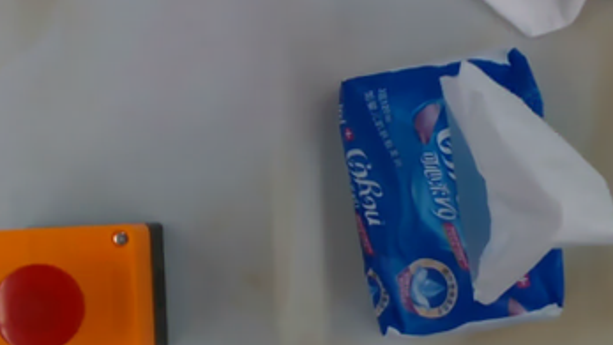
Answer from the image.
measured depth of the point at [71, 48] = 45 centimetres
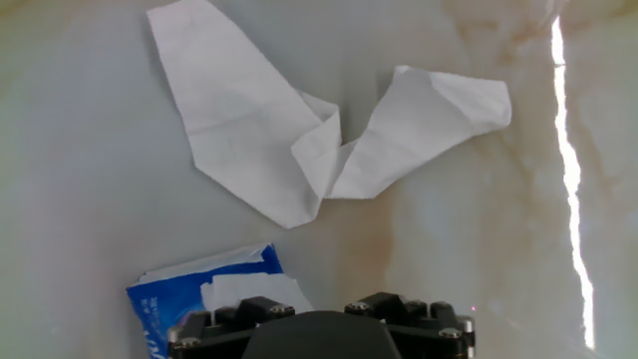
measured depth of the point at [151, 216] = 33 centimetres
